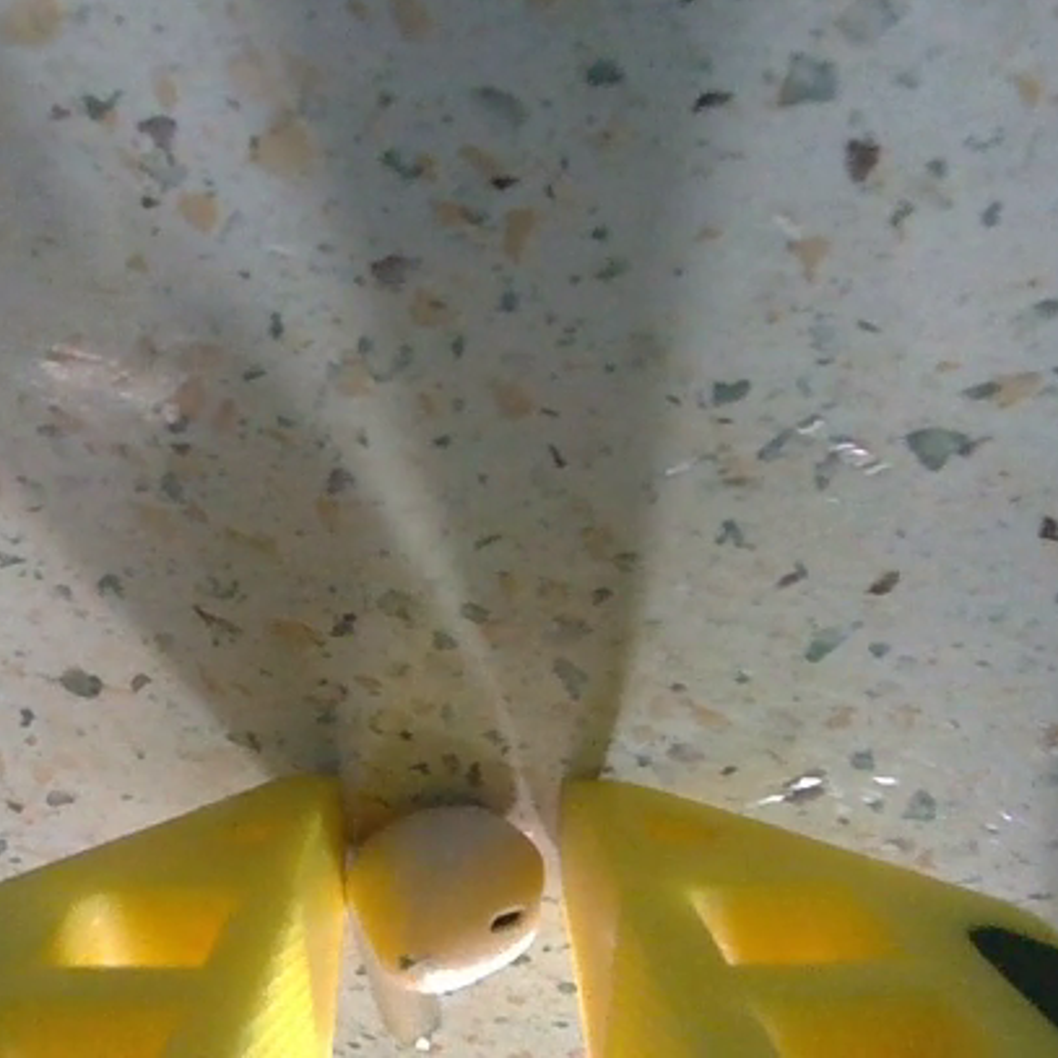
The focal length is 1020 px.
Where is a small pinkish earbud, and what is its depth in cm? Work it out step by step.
Location: (445, 895)
Edge pixels: (364, 939), (544, 888)
Apparent size = √((544 - 364)² + (939 - 888)²) = 187 px
Actual size ≈ 1.6 cm
Distance from the camera = focal length · actual size / apparent size = 1020 · 1.6 / 187 = 8.7 cm
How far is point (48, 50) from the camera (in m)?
0.061
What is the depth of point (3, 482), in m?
0.078
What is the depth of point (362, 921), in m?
0.086
